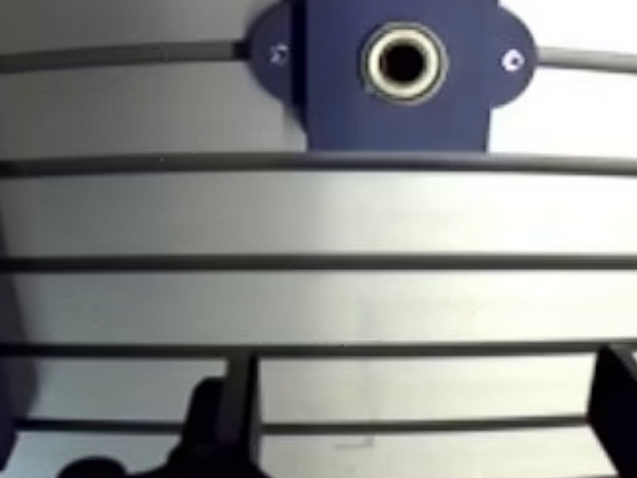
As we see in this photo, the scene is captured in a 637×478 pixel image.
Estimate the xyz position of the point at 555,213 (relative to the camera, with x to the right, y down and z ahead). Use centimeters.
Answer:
(11.2, -1.3, 34.4)

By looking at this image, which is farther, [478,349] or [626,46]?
[478,349]

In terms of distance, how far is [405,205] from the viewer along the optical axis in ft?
1.118

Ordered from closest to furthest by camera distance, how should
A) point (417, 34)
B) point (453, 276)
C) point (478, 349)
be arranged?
point (417, 34) < point (453, 276) < point (478, 349)

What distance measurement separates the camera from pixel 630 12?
302 millimetres

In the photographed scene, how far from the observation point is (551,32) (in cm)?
30.6

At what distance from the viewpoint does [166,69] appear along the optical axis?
311 mm

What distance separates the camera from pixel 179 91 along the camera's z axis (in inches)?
12.42

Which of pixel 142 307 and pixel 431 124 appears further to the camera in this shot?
pixel 142 307

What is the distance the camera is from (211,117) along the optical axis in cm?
32.1

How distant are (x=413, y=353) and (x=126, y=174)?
16.7 centimetres

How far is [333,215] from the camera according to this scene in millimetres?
342

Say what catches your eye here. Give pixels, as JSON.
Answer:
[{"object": "brass-coloured ring", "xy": [405, 61]}]

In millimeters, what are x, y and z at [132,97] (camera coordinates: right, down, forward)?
(-80, -62, 315)

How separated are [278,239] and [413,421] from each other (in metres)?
0.132

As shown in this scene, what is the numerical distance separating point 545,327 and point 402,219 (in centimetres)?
9.9

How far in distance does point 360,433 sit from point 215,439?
0.929 ft

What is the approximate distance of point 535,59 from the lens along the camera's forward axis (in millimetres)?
302
